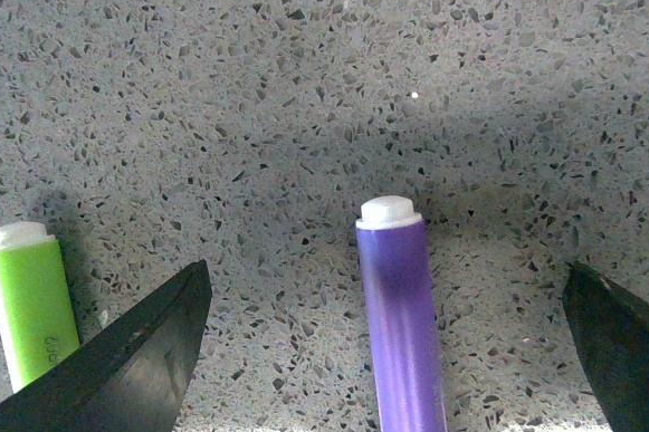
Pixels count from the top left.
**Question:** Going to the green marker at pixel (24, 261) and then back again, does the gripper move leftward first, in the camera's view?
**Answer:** yes

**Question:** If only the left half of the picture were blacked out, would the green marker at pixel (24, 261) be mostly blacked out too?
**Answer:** yes

